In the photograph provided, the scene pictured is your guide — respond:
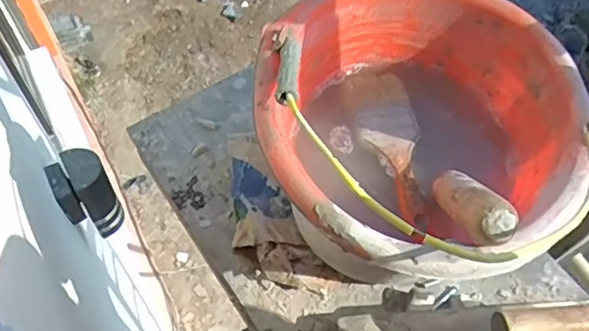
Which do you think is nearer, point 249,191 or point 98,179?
point 249,191

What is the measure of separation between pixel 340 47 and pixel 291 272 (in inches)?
9.10

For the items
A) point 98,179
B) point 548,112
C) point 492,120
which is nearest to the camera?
point 548,112

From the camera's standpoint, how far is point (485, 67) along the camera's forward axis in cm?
55.6

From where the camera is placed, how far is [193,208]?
2.032 ft

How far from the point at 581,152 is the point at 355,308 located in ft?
0.856

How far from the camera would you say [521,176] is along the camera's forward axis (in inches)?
19.77

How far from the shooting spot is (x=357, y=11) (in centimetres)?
53.0

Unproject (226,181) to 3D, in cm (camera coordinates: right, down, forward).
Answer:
(-7.8, 1.8, 63.4)

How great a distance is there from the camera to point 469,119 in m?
0.578

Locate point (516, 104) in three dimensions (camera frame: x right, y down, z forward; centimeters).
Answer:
(21.2, -5.8, 53.0)

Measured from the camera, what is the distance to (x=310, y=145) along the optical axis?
0.530m

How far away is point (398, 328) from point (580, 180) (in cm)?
21.3

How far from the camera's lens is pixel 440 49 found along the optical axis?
577 millimetres

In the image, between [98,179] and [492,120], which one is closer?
[492,120]

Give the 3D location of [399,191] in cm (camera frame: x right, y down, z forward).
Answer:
(9.6, 2.3, 50.5)

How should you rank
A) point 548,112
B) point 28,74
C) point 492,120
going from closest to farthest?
1. point 548,112
2. point 492,120
3. point 28,74

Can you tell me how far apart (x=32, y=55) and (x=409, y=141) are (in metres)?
2.130

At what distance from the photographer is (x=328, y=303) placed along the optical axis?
1.868ft

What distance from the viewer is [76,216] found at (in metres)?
1.066

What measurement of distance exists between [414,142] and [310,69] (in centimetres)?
12.4

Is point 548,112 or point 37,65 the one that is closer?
point 548,112

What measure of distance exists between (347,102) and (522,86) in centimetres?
16.7
